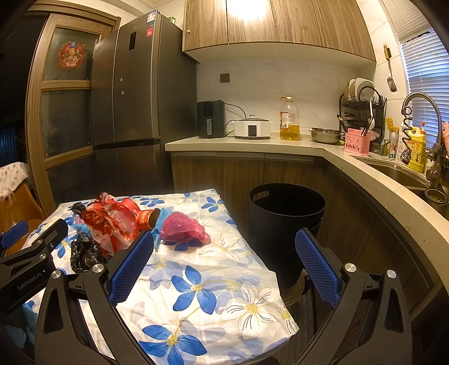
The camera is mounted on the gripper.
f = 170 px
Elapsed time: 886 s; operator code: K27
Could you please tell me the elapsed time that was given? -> The elapsed time given was 886 seconds.
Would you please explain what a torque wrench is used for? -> A torque wrench is used to tighten a nut or bolt to a specific torque.
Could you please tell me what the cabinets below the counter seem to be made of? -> They seem to be made of wood, or of panels with a dark wood-grain finish.
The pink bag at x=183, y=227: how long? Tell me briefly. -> Around 93 mm, longest side.
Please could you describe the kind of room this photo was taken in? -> It was taken in a home kitchen, with a counter, a sink, cabinets and a large refrigerator.
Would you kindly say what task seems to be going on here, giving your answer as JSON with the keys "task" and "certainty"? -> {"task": "possibly tidying up the bags and other items on the table, perhaps to throw them away", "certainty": "low"}
